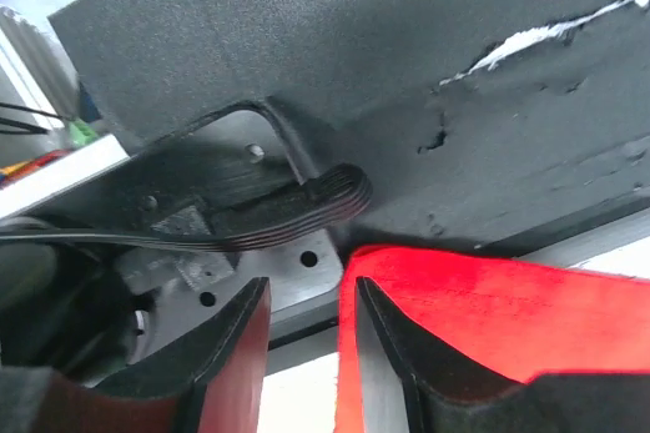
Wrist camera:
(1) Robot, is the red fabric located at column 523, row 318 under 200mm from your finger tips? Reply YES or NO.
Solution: YES
